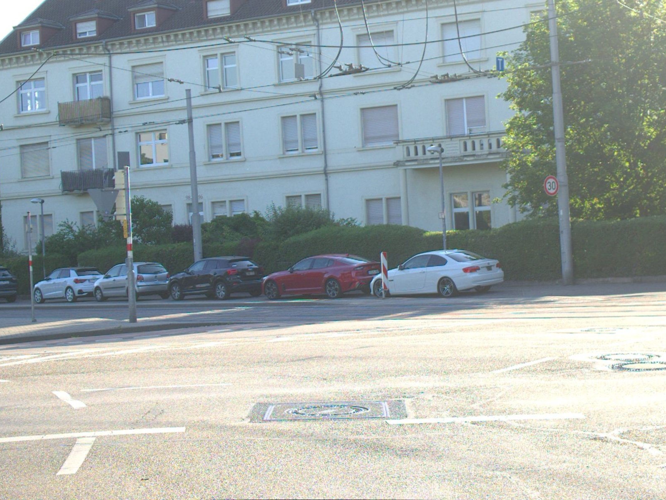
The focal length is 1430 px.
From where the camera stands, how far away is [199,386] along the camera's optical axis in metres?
14.4

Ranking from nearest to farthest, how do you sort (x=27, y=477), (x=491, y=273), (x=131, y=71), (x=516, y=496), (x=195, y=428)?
1. (x=516, y=496)
2. (x=27, y=477)
3. (x=195, y=428)
4. (x=491, y=273)
5. (x=131, y=71)

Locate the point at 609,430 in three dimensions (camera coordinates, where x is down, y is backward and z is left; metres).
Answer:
(1.31, -10.52, -2.03)

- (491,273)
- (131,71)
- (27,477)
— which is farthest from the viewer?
(131,71)

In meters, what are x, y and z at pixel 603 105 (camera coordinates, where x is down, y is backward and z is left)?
(-4.50, -44.97, -8.51)

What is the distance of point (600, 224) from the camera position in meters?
42.7

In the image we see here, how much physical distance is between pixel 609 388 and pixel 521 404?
3.94 ft

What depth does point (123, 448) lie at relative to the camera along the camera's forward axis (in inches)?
403

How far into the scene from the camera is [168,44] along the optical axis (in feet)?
243

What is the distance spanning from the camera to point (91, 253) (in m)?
63.1

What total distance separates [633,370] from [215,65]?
2358 inches

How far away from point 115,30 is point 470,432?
6840cm

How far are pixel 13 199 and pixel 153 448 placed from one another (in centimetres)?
7099

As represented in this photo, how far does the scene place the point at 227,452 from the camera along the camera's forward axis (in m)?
9.91

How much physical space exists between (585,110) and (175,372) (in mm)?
33360

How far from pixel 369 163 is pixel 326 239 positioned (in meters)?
17.7

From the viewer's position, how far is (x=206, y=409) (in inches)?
484

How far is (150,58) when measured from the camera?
245ft

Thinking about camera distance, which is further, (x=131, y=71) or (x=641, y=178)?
(x=131, y=71)

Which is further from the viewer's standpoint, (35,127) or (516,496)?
(35,127)

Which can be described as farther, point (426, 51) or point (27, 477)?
point (426, 51)

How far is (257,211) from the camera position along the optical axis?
7193cm

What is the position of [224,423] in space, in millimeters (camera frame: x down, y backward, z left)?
(1378, -11443, 874)
